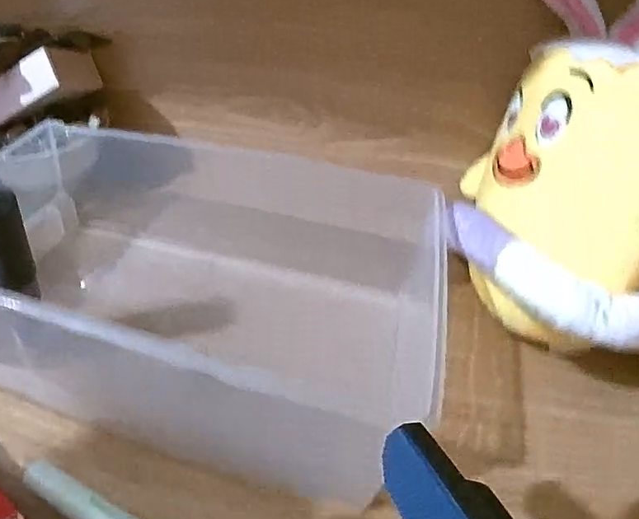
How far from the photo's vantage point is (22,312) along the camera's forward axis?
165 millimetres

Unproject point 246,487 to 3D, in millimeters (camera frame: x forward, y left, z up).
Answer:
(201, 27, -97)

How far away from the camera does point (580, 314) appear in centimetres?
21.3

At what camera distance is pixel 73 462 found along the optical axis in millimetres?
193

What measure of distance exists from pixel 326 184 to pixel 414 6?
153 millimetres

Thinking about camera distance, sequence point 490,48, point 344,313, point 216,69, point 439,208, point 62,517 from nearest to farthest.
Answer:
point 62,517 < point 439,208 < point 344,313 < point 490,48 < point 216,69

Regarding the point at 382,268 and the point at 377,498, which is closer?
the point at 377,498

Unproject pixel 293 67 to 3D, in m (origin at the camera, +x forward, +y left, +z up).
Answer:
(0.360, 0.014, 0.142)

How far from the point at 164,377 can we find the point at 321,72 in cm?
26.9

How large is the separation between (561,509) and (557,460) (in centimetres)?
2.9

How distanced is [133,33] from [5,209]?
9.25 inches

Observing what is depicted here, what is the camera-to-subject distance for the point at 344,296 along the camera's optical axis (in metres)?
0.311

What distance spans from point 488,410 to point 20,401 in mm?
243

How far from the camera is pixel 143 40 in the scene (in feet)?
1.174

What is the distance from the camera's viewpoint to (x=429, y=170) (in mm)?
390

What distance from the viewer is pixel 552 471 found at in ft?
0.741

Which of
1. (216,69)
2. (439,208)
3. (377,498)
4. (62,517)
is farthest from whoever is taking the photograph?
(216,69)

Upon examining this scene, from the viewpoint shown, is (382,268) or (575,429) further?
(382,268)

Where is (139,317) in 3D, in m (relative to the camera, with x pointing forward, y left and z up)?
(0.271, 0.100, -0.033)

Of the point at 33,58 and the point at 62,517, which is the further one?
the point at 33,58

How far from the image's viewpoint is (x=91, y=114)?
1.192ft

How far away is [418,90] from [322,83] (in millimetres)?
71

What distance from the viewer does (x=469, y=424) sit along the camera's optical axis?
245mm
